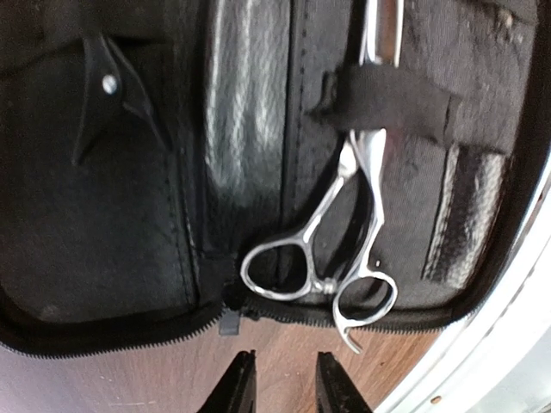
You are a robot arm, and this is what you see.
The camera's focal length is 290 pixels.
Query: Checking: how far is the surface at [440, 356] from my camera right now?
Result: It's 15.3cm away.
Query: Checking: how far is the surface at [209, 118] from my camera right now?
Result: It's 7.3cm away.
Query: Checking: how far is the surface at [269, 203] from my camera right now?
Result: It's 8.6cm away.
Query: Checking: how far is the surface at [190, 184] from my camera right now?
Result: It's 8.2cm away.
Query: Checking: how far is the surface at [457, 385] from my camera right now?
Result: It's 17.9cm away.
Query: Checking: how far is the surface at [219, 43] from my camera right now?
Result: It's 6.4cm away.
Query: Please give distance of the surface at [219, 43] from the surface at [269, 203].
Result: Straight line: 4.8cm.
